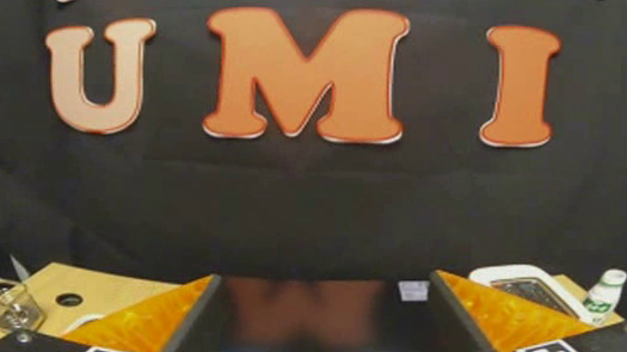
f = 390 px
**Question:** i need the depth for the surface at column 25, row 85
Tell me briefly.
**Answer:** The surface at column 25, row 85 is at a depth of 0.81 m.

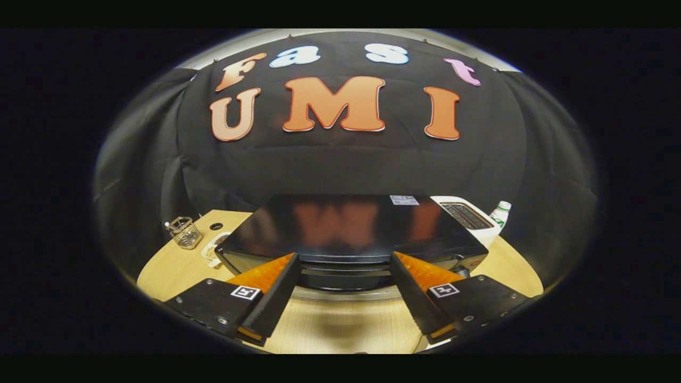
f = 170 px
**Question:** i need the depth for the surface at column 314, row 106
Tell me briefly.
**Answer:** The surface at column 314, row 106 is at a depth of 0.60 m.

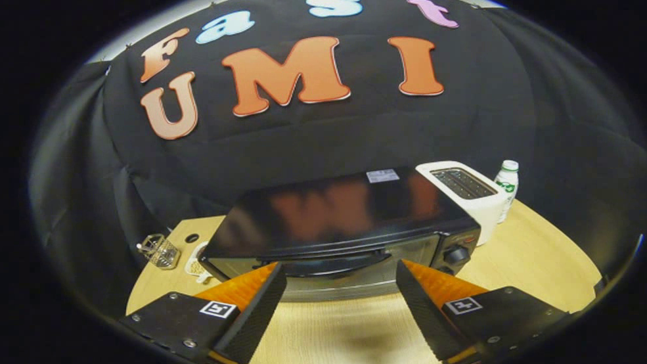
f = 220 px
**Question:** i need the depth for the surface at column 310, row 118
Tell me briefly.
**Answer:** The surface at column 310, row 118 is at a depth of 0.70 m.

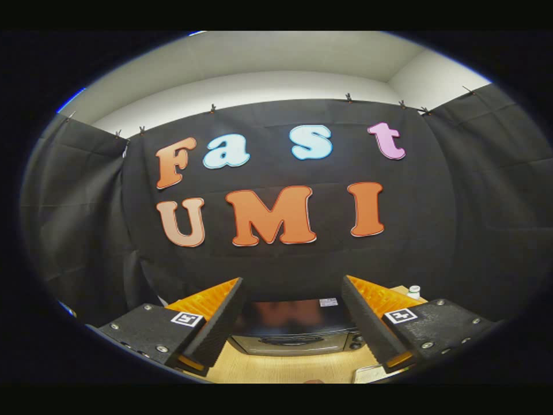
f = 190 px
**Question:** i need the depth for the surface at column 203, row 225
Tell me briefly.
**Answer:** The surface at column 203, row 225 is at a depth of 0.92 m.

